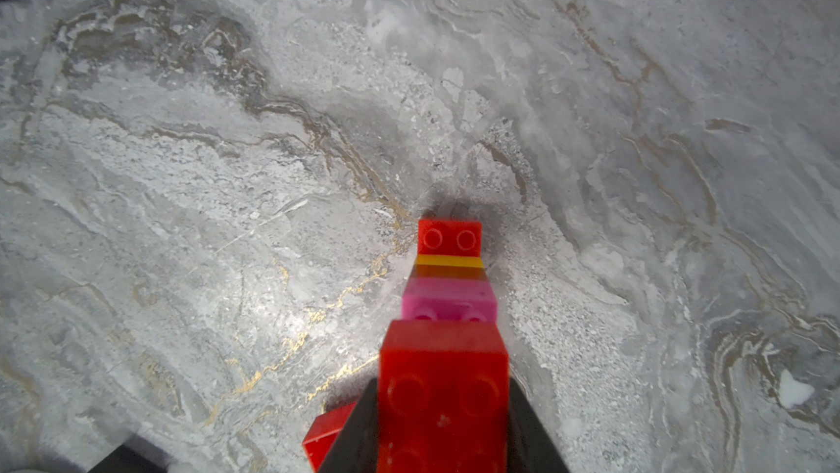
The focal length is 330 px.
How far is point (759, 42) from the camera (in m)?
0.18
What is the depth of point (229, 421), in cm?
19.2
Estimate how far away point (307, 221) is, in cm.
18.3
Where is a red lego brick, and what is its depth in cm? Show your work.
Position in the image: (444, 360)
Opposite edges: (379, 411), (507, 415)
Span in the image = sqrt((507 - 379)^2 + (415 - 411)^2) = 128 px
Physical span ≈ 3.1 cm
Depth = focal length * physical span / span in the image = 330 * 3.1 / 128 = 8.0 cm
